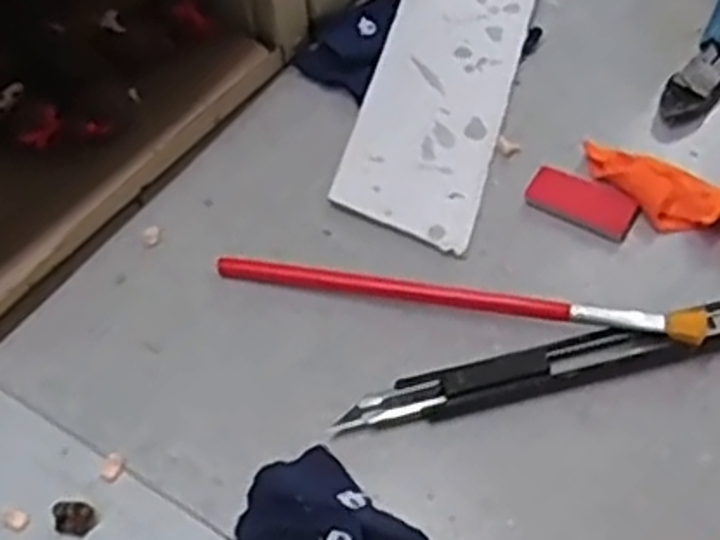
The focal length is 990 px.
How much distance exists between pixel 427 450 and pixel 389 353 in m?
0.04

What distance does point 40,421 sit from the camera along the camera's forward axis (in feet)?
1.07

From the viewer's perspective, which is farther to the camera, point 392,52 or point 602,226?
point 392,52

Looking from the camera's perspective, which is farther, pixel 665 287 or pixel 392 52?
pixel 392 52

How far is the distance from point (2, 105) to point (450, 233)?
166 millimetres

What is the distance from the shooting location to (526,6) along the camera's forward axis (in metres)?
0.43

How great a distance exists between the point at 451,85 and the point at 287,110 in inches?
2.65

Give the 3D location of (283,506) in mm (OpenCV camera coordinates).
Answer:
(-22, 69, 293)

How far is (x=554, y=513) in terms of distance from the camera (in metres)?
0.30

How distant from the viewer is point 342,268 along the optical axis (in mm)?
359

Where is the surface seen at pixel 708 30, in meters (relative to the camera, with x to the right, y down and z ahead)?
(0.150, -0.104, 0.419)

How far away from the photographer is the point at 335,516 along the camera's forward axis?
0.29 metres

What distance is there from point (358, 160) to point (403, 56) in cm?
5.8

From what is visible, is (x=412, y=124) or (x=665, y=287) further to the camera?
(x=412, y=124)

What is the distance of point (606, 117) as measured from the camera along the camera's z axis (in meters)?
0.40

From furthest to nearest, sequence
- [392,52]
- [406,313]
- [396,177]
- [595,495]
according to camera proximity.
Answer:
[392,52] > [396,177] > [406,313] > [595,495]

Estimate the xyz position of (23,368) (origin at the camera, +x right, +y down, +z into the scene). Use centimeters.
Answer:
(-10.9, 3.2, 33.8)

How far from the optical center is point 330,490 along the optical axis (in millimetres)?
301

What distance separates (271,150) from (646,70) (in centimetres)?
16.5

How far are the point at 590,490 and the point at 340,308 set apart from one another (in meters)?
0.10

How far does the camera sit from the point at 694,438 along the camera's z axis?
1.007ft

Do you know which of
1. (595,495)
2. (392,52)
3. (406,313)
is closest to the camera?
(595,495)

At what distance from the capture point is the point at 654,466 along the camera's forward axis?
0.994 ft
